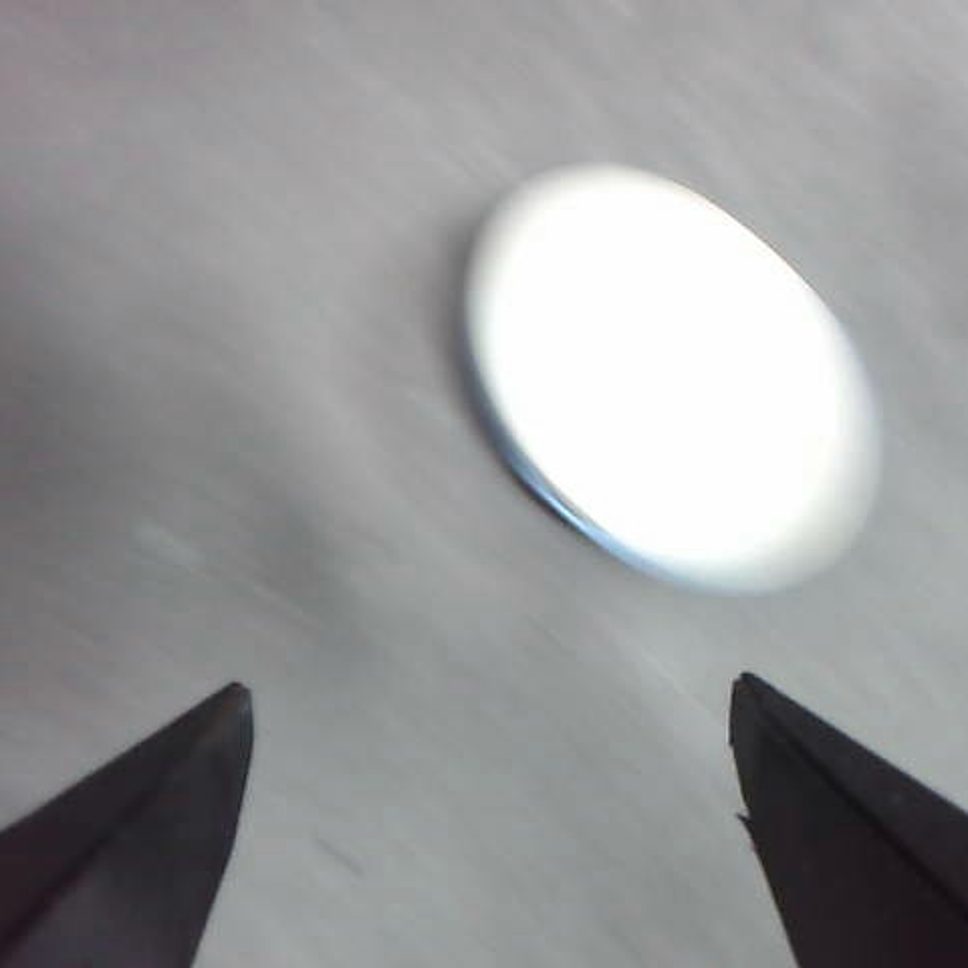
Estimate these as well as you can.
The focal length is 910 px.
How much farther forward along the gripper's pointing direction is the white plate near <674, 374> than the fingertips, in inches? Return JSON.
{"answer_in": 13.6}
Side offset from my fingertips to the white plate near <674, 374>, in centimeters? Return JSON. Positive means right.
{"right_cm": 8.9}
